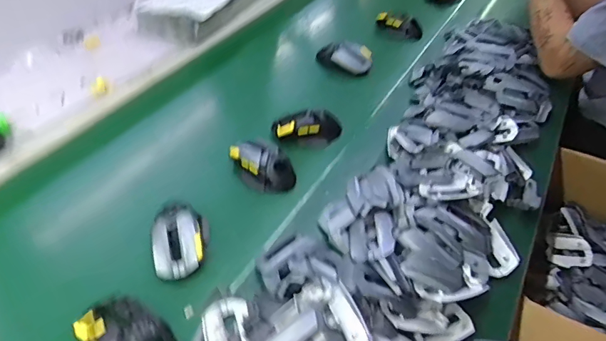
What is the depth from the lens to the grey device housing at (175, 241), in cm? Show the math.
Edges: (177, 202), (177, 280)
Real size across the view ≈ 10.0 cm
Apparent size = 280 - 202 = 78 px
Focal length ≈ 440 px
Depth = focal length · real size / apparent size = 440 · 10.0 / 78 = 56.4 cm
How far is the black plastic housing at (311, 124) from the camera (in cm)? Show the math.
Edges: (271, 125), (342, 127)
Real size across the view ≈ 12.0 cm
Apparent size = √((342 - 271)² + (127 - 125)²) = 71 px
Depth = focal length · real size / apparent size = 440 · 12.0 / 71 = 74.4 cm
